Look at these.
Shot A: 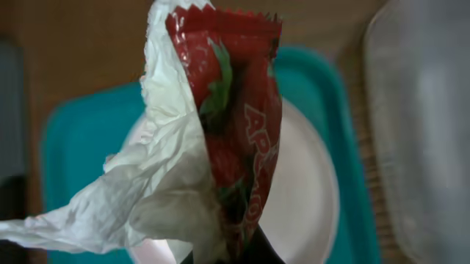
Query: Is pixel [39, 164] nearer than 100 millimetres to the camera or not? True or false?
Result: false
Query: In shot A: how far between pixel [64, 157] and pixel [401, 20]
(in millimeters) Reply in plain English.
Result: Somewhere around 321 millimetres.
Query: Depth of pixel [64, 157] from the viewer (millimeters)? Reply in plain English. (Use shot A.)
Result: The depth is 244 millimetres.
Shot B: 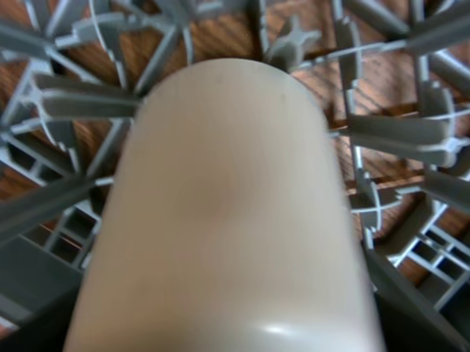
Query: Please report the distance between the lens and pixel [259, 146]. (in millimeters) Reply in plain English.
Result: Pixel [259, 146] sits about 79 millimetres away.
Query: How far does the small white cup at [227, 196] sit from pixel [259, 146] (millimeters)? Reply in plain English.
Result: It's about 17 millimetres.
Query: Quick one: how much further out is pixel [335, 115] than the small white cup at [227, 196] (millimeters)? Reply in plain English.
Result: Pixel [335, 115] is 109 millimetres farther back.
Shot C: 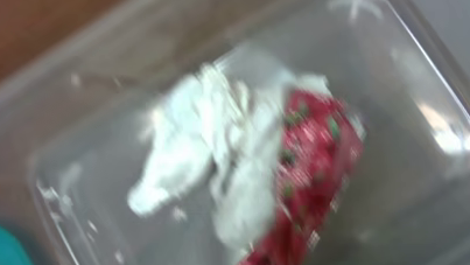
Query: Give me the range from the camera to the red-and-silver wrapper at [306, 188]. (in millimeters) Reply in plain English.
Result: Somewhere near 220 millimetres.
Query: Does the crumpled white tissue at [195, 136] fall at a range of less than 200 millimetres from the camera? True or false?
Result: false
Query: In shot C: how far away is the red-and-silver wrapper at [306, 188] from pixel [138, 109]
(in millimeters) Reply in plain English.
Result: My estimate is 135 millimetres.
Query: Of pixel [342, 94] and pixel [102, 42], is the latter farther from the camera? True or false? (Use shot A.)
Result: true
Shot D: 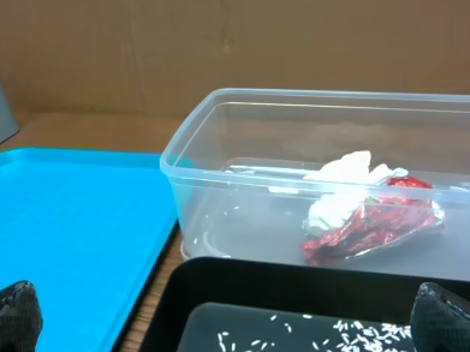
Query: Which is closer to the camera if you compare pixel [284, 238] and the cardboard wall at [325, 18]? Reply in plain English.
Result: Pixel [284, 238], it seems.
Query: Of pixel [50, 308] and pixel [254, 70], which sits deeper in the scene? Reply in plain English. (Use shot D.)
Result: Pixel [254, 70] is the more distant one.
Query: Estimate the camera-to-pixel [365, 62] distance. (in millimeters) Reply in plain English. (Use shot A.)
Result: About 172 millimetres from the camera.
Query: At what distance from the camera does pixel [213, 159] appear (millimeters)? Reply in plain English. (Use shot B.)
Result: 75 millimetres.
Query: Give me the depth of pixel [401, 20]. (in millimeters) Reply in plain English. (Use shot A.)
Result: Pixel [401, 20] sits about 166 millimetres away.
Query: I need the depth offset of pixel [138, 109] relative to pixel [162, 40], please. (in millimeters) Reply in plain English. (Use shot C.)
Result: It's 42 millimetres deeper.
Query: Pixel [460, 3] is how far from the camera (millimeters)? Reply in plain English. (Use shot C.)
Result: Pixel [460, 3] sits about 196 millimetres away.
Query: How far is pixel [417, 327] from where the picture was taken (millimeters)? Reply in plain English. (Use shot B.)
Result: Its depth is about 65 millimetres.
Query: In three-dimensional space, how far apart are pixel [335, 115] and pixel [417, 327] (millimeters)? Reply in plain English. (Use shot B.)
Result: ~132 millimetres
